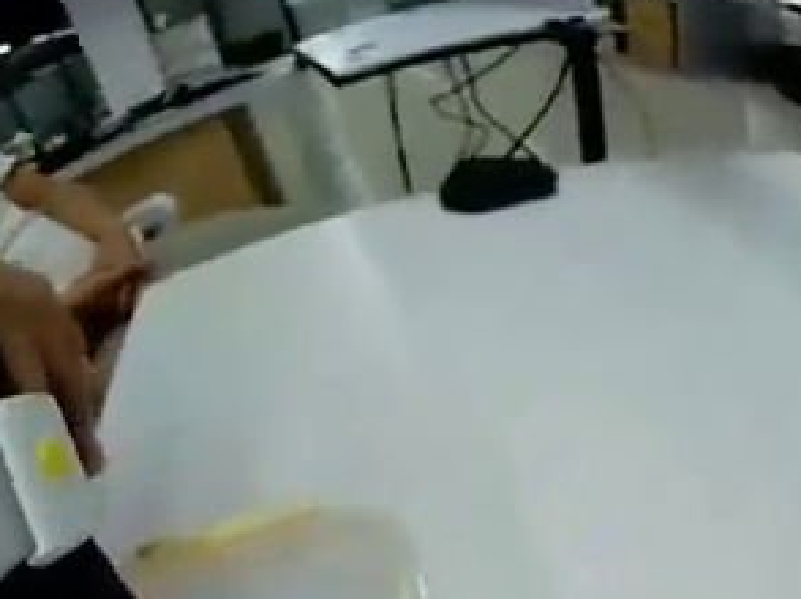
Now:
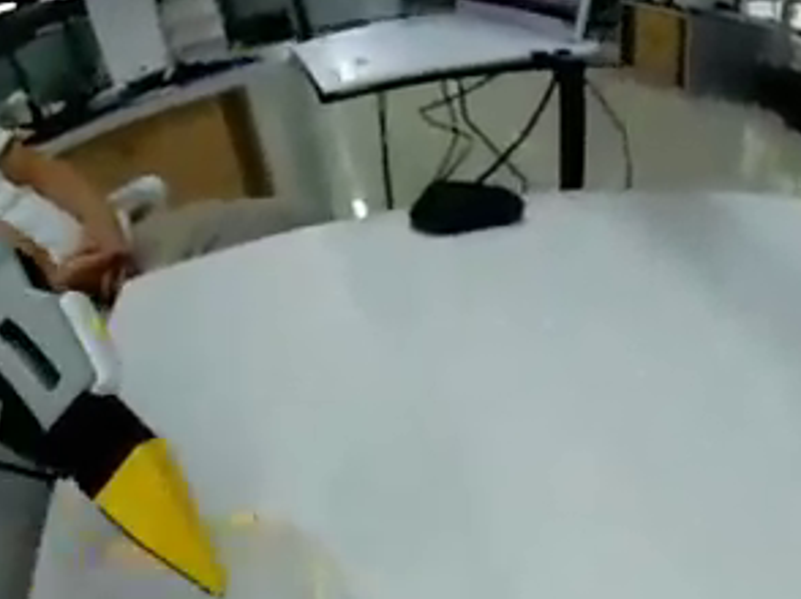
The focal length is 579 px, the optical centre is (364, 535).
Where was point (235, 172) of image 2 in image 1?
[245, 186]
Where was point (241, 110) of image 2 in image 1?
[245, 126]
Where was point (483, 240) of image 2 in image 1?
[516, 214]
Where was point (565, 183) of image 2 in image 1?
[587, 157]
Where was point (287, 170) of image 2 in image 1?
[298, 178]
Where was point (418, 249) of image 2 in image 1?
[451, 227]
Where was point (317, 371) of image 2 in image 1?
[363, 353]
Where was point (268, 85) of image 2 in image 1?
[270, 99]
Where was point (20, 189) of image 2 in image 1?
[28, 213]
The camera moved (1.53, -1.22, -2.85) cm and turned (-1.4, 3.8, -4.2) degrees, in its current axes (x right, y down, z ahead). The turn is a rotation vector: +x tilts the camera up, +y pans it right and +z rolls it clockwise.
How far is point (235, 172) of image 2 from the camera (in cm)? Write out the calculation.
Match in image 1: (245, 186)
Lens distortion: too large to triangulate
Depth by eye ≈ 152.3 cm
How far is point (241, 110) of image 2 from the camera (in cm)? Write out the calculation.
Match in image 1: (245, 126)
Lens distortion: too large to triangulate
Depth by eye ≈ 148.2 cm
